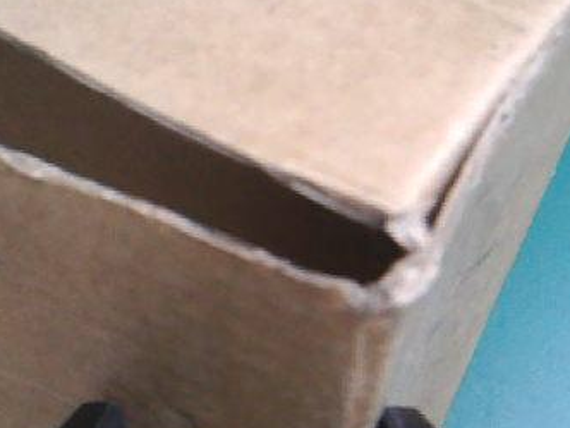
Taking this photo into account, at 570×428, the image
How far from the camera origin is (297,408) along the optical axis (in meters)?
0.103

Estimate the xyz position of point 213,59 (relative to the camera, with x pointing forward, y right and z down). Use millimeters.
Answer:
(103, -9, -19)

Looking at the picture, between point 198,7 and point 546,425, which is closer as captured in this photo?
point 198,7

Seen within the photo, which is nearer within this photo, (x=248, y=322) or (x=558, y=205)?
(x=248, y=322)

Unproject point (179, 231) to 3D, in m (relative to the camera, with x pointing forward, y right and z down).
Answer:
(0.094, -0.012, 0.002)

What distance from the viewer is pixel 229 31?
0.353 ft

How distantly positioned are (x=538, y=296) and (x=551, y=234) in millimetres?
26

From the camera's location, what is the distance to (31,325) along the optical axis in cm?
12.1

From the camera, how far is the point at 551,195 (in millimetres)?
323

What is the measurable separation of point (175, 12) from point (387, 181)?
0.131ft

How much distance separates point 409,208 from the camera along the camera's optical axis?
0.088 metres

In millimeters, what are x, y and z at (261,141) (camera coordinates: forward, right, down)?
(93, -3, -8)

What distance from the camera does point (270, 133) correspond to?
0.307ft

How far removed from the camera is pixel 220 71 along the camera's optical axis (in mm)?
102

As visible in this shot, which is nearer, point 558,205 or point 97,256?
point 97,256

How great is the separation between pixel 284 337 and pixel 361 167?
22 millimetres

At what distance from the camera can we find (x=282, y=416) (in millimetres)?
106

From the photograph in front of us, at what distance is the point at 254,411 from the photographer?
108 millimetres

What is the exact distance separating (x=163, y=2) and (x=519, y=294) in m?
0.222

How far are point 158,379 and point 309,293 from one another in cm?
3.4
